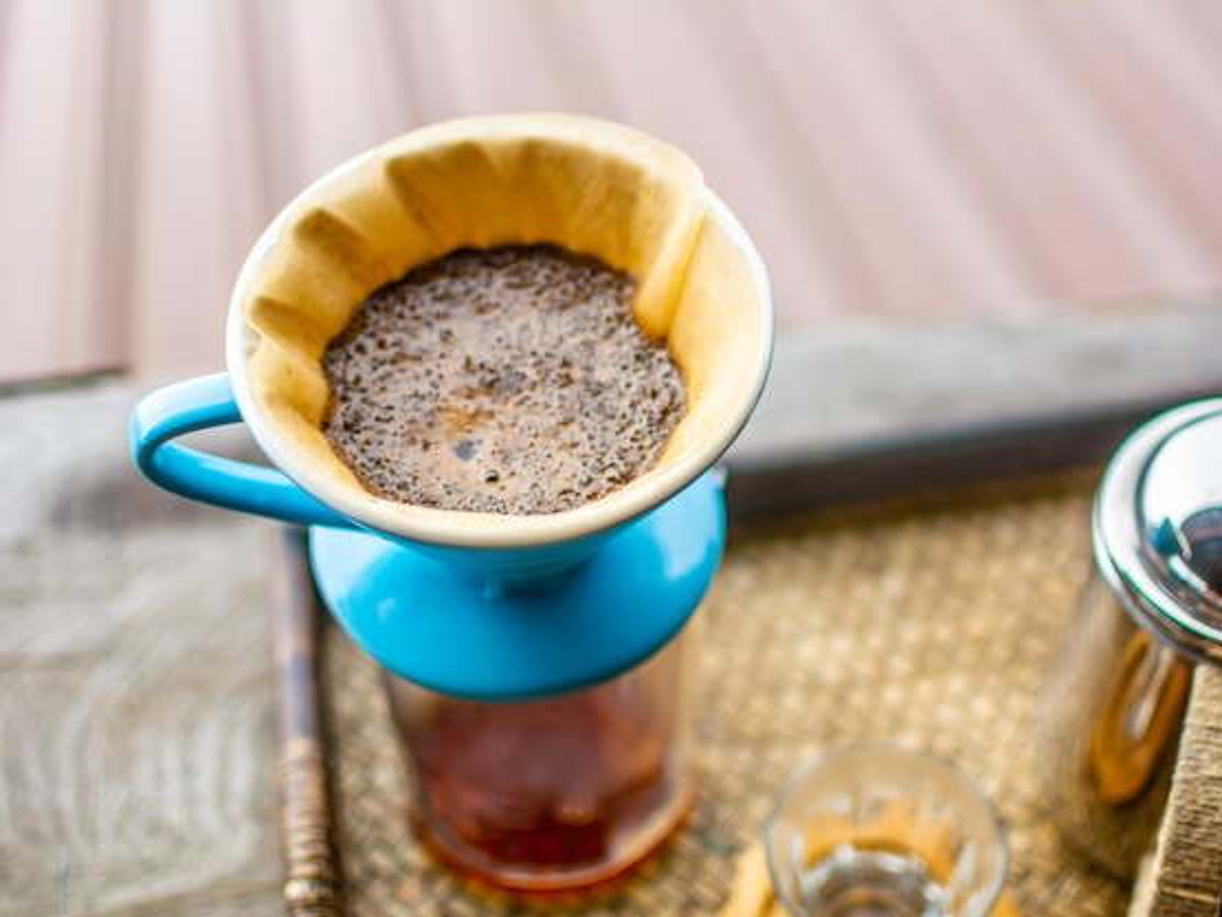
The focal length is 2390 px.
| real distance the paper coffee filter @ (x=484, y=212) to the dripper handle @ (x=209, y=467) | 3 inches |
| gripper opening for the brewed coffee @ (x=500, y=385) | 3 inches |
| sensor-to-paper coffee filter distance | 21 inches |
